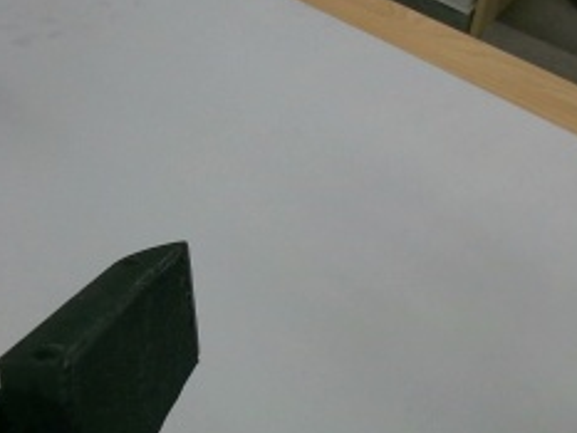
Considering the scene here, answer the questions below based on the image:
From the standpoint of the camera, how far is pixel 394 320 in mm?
270

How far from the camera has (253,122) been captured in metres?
0.37

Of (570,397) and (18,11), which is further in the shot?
(18,11)

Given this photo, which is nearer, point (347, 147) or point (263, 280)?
point (263, 280)

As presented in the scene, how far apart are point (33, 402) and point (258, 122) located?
312 mm

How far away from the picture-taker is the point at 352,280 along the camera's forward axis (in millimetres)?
287

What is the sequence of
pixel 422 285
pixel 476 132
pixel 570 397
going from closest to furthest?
pixel 570 397
pixel 422 285
pixel 476 132

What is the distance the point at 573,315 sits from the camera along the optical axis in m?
0.27

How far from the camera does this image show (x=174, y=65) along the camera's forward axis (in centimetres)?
40.4

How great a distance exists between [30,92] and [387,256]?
26.1cm

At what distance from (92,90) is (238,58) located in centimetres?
10.2

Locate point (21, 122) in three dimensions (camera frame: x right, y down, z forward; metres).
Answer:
(-0.165, -0.059, 0.368)

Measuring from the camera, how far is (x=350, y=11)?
19.05 inches

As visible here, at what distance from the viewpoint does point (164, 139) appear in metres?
0.36

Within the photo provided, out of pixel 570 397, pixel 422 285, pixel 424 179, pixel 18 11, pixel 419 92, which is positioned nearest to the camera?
pixel 570 397

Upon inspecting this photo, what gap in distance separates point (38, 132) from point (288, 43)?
184 mm

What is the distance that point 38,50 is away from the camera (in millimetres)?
416

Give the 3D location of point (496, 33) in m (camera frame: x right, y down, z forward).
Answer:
(0.603, -0.533, 1.497)

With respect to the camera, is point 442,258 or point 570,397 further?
point 442,258

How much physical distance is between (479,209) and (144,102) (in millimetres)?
230

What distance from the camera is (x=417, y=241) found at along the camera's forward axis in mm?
301

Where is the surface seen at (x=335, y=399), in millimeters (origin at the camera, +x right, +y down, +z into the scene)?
(22, 85, 247)

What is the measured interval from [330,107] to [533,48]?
1.33 meters
